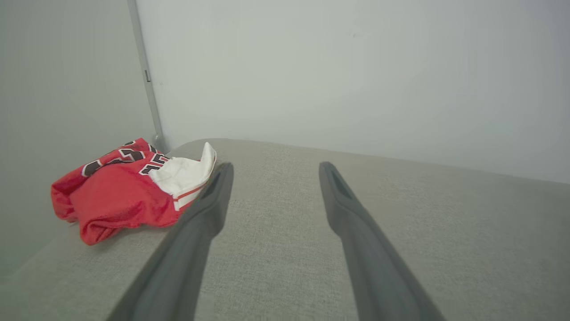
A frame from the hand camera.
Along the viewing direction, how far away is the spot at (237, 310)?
approximately 19.6 centimeters
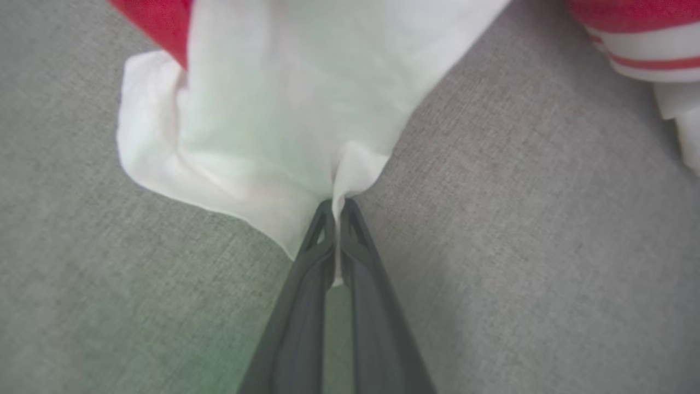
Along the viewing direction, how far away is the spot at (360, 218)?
approximately 8.9 centimeters
